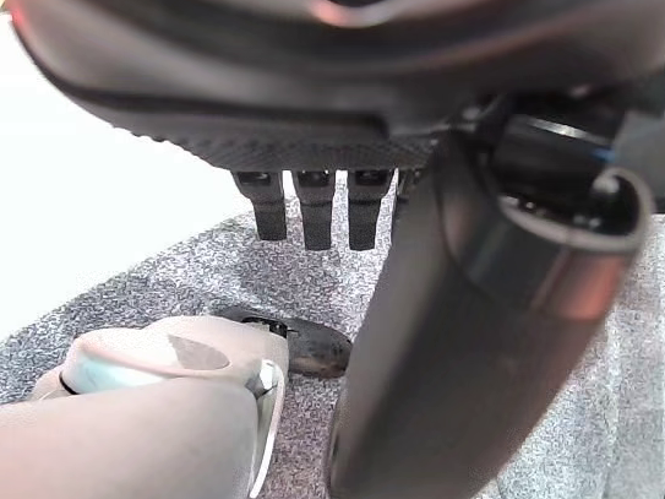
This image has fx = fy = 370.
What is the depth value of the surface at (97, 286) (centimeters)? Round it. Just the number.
48
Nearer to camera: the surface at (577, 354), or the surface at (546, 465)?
surface at (577, 354)
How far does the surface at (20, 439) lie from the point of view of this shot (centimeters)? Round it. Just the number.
9
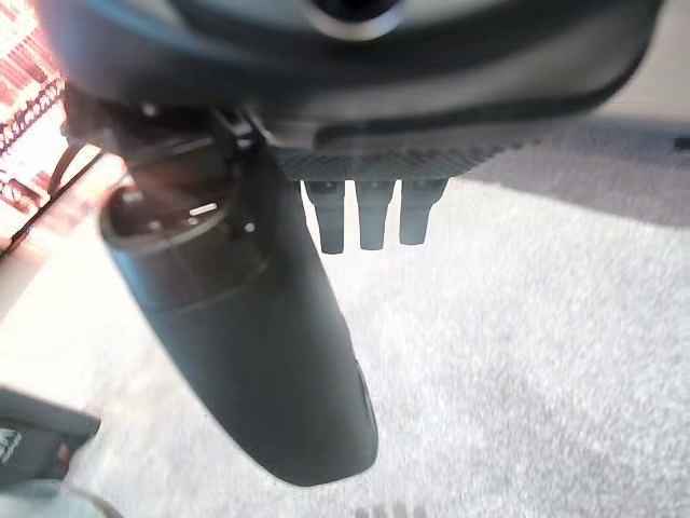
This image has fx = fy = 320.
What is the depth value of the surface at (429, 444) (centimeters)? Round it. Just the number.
42
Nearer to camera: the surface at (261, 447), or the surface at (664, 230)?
surface at (261, 447)
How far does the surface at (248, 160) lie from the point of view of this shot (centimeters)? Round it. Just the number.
6
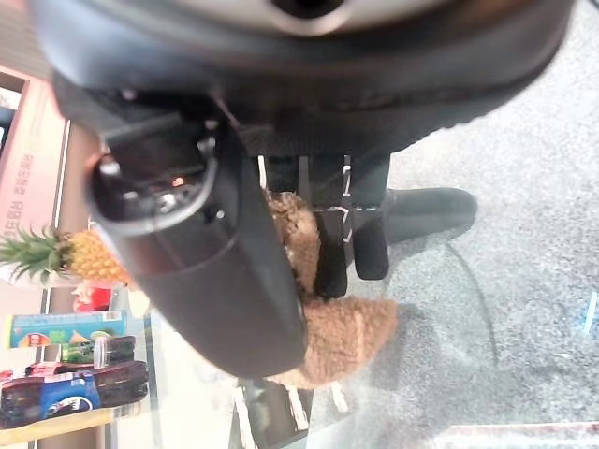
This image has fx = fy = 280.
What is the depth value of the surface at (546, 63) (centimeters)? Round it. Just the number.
5
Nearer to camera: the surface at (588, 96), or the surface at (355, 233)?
surface at (355, 233)
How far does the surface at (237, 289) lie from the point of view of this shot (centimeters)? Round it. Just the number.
7
